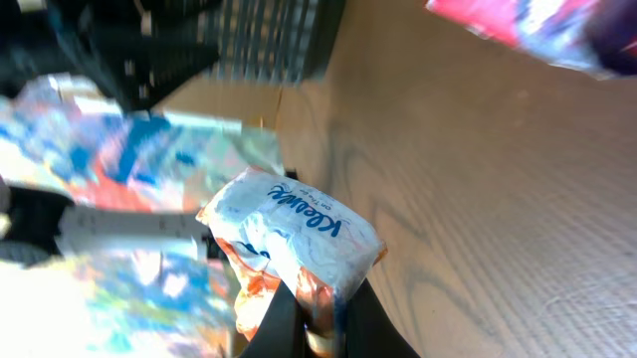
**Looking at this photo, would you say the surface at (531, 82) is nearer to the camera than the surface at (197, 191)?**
yes

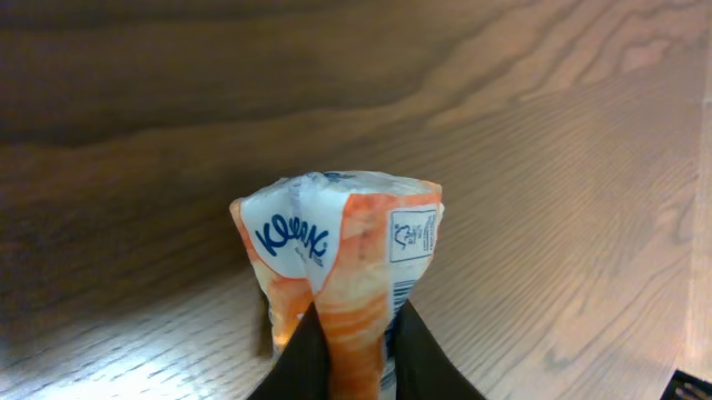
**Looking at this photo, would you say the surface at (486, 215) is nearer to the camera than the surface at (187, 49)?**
no

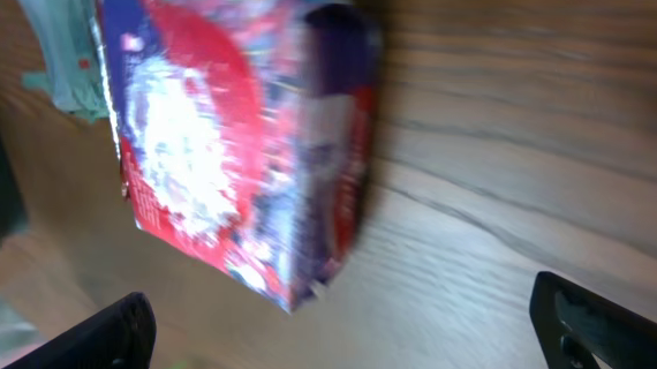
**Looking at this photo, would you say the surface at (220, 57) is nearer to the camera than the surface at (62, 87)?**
yes

